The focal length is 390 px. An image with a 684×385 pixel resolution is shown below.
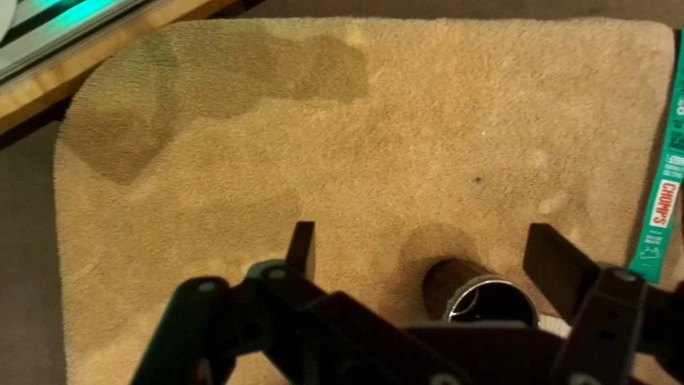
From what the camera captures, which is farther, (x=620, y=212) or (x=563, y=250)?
(x=620, y=212)

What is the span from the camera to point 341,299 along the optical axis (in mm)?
96

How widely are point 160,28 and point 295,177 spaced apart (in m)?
0.170

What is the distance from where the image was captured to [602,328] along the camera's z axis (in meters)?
0.086

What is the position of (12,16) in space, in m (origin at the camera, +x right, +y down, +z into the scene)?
(-0.270, -0.145, 0.319)

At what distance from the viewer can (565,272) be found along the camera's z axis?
0.428 feet

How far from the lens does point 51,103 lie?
13.35 inches

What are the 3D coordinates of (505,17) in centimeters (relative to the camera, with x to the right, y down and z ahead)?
(15.3, -16.8, 37.4)

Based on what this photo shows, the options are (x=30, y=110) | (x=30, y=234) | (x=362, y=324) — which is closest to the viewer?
(x=362, y=324)

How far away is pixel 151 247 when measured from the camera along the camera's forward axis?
35.0 centimetres

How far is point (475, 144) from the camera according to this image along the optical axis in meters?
0.371

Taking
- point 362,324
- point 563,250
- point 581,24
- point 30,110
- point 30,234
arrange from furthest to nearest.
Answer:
1. point 30,234
2. point 581,24
3. point 30,110
4. point 563,250
5. point 362,324

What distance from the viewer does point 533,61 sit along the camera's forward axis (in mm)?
367

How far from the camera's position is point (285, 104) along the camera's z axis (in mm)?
348

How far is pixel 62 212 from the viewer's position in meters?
0.340

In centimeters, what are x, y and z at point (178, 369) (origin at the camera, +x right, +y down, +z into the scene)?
(-3.4, 3.6, 8.0)

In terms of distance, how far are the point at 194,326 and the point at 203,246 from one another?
280 millimetres

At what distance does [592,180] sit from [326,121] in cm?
26.9

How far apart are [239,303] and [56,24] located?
1.128ft

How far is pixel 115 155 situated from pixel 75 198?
5.1 centimetres

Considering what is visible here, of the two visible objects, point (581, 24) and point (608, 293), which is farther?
point (581, 24)

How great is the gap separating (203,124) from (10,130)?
0.576 feet

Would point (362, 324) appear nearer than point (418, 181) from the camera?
Yes
